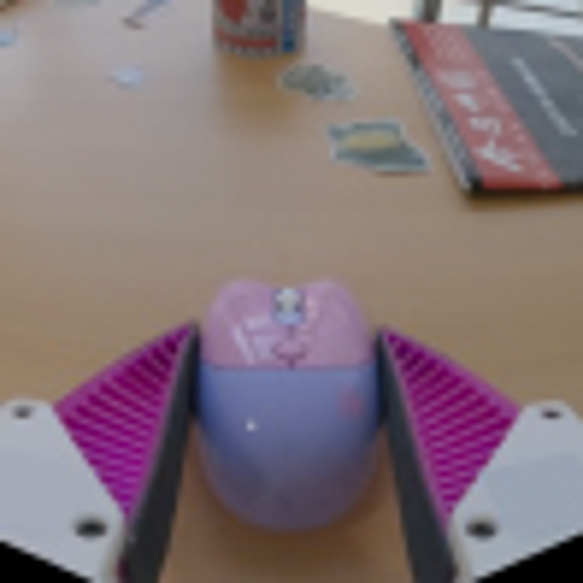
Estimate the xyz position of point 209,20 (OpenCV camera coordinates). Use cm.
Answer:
(-6.9, -22.0, 38.0)

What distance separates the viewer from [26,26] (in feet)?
1.21

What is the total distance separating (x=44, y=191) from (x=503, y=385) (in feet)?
0.81

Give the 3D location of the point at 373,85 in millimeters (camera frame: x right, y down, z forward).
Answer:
(58, -139, 330)

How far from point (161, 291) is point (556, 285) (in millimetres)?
189

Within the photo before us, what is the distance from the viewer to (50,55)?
13.37 inches

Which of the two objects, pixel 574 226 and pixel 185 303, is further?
pixel 574 226

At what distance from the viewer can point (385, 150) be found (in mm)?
290

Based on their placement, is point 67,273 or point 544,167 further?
point 544,167

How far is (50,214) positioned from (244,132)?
0.12 metres

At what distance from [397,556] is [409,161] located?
0.21m

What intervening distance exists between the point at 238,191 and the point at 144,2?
265 mm

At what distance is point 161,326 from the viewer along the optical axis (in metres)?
0.22

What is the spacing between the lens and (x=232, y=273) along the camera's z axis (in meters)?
0.23

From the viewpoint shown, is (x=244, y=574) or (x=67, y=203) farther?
(x=67, y=203)

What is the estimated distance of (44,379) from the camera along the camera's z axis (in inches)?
7.70

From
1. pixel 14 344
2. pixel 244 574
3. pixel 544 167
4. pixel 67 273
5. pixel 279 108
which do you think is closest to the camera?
pixel 244 574

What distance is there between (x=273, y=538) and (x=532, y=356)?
133mm

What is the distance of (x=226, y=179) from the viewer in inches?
10.64

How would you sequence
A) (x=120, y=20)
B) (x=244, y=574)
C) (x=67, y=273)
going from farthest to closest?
(x=120, y=20), (x=67, y=273), (x=244, y=574)

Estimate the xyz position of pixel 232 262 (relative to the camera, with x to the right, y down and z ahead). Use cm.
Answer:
(-2.7, -1.3, 23.9)

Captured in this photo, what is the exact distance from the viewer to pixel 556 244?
252 millimetres

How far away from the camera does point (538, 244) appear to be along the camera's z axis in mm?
252
